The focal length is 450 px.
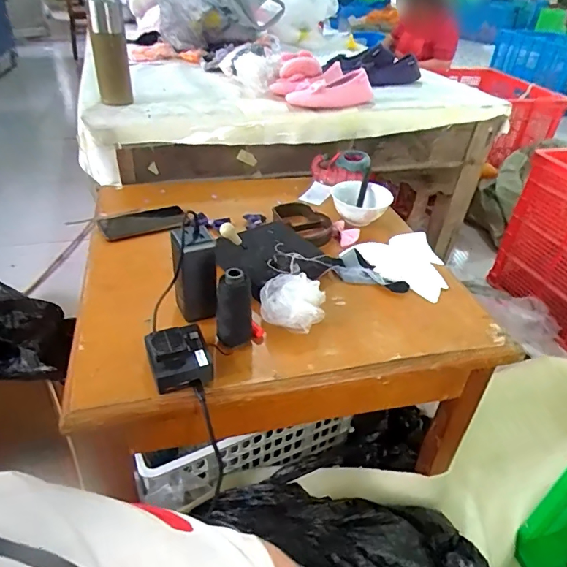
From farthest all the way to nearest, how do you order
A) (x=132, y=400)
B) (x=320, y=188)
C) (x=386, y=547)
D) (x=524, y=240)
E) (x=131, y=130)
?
(x=524, y=240), (x=320, y=188), (x=131, y=130), (x=386, y=547), (x=132, y=400)

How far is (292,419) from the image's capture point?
63.7cm

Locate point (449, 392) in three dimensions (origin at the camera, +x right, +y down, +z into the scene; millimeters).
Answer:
(258, 169, 699)

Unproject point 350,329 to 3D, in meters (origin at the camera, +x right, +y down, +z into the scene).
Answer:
(0.098, 0.068, 0.662)

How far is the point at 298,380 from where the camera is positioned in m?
0.582

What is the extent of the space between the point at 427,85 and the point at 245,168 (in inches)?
25.43

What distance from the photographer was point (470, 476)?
0.987 metres

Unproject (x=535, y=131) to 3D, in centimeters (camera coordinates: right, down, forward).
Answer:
(122.8, -73.8, 218.9)

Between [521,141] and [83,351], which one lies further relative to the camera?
[521,141]

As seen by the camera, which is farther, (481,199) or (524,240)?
(481,199)

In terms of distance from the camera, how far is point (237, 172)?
1073mm

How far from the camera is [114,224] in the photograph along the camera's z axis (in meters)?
1.024

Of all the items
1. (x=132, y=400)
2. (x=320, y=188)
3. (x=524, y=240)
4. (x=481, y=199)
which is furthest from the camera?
(x=481, y=199)

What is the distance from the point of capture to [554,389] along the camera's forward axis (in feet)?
3.940

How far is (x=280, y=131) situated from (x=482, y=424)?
3.068 feet

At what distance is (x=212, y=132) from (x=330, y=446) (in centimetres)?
76.5

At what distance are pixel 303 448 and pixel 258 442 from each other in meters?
0.146

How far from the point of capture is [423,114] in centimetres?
112.5

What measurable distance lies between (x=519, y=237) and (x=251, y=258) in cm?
126.5

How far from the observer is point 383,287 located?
741mm

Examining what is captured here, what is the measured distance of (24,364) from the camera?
0.936 m

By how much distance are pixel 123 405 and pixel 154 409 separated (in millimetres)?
36

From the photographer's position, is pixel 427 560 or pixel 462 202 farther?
pixel 462 202
